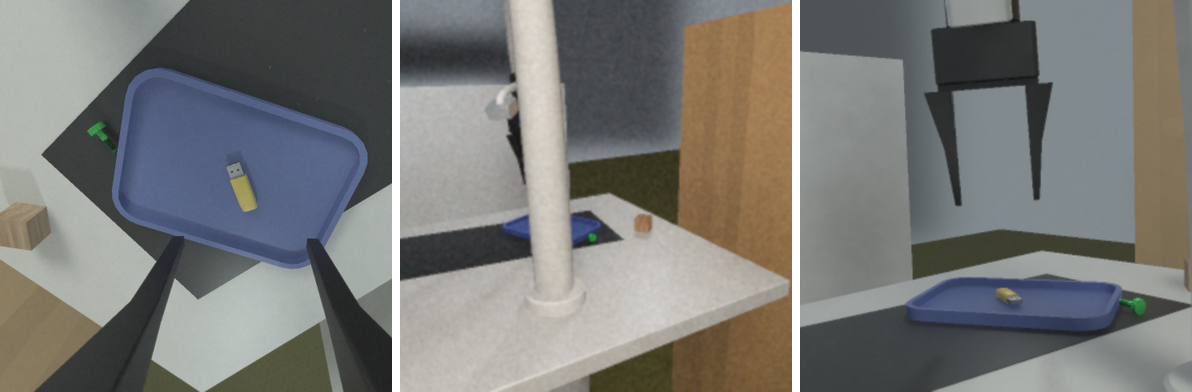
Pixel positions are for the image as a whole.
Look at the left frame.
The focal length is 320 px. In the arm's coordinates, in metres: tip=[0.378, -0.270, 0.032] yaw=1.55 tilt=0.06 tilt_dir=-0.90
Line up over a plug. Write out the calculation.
Plug: at (241, 186)
Where the gripper would land: (251, 174)
Offset right in the picture ~ -0.008 m
Offset up in the picture ~ -0.006 m
Picture right, in the arm's axes = (cos(yaw), sin(yaw)) = (cos(1.55), sin(1.55)) = (0.021, 1.000)
Picture up, in the arm's axes = (-sin(yaw), cos(yaw)) = (-1.000, 0.021)
Move = offset right * picture right + offset up * picture up = -0.008 * (0.021, 1.000) + (-0.006) * (-1.000, 0.021) = (0.006, -0.008) m
Target = tip + move = (0.378, -0.270) + (0.006, -0.008) = (0.384, -0.278) m
Length of the move = sqrt(0.006**2 + (-0.008)**2) = 0.010 m
Lined up already (within 0.02 m)? 0.010 < 0.02, so yes
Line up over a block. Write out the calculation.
Block: at (22, 225)
Where the gripper would land: (251, 174)
Offset right in the picture ~ -0.197 m
Offset up in the picture ~ -0.044 m
Picture right, in the arm's axes = (cos(yaw), sin(yaw)) = (cos(1.55), sin(1.55)) = (0.021, 1.000)
Picture up, in the arm's axes = (-sin(yaw), cos(yaw)) = (-1.000, 0.021)
Move = offset right * picture right + offset up * picture up = -0.197 * (0.021, 1.000) + (-0.044) * (-1.000, 0.021) = (0.040, -0.198) m
Target = tip + move = (0.378, -0.270) + (0.040, -0.198) = (0.418, -0.468) m
Length of the move = sqrt(0.040**2 + (-0.198)**2) = 0.202 m
Lined up already (within 0.02 m)? 0.202 >= 0.02, so no
